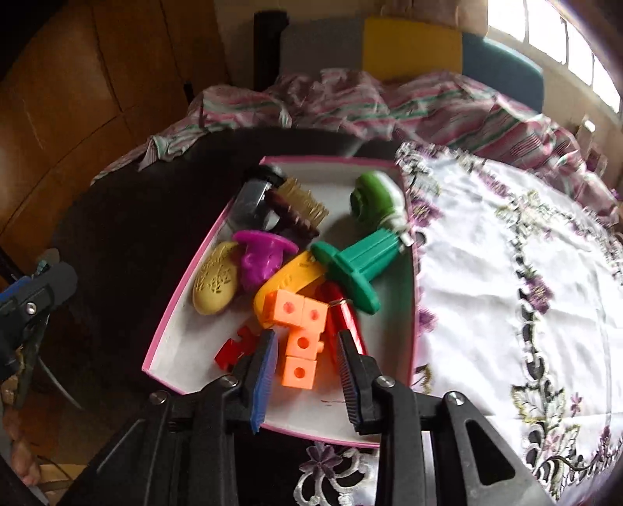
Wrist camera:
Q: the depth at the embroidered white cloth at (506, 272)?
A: About 200 mm
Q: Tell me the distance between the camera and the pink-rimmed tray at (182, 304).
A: About 190 mm
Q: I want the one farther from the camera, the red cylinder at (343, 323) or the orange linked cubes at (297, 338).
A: The red cylinder
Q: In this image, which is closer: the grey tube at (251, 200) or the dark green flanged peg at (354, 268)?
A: The dark green flanged peg
